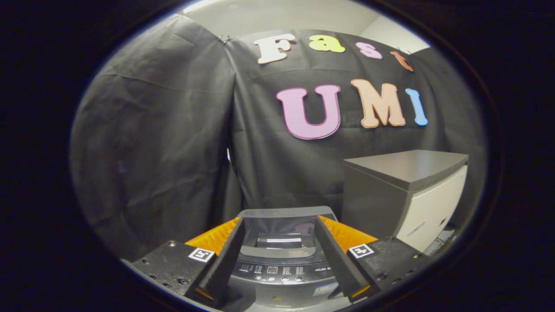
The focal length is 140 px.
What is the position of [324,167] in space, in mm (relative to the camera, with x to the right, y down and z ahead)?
(198, 31, 634)

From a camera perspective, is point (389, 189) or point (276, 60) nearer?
point (389, 189)

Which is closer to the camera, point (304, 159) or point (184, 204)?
point (184, 204)

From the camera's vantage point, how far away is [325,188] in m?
0.65

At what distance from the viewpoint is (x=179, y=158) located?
35.7 cm

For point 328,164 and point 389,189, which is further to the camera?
point 328,164

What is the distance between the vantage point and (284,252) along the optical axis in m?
0.32

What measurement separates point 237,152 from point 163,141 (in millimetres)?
373

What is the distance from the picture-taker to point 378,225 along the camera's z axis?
0.697 feet

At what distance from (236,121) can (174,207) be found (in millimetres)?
499

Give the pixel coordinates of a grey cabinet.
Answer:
(403,191)

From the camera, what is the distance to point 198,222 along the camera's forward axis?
0.39 m

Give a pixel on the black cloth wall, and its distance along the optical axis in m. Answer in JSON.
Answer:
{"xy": [165, 143], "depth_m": 0.309}

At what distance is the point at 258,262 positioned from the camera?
280mm

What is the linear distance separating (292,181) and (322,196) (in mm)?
174

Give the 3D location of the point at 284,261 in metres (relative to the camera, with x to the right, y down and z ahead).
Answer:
(0.008, 0.299, 0.280)

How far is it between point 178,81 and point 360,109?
77.8 cm

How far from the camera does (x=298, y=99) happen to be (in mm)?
597

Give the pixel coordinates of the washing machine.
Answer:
(278,270)

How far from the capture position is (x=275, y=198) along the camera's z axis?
0.70 metres
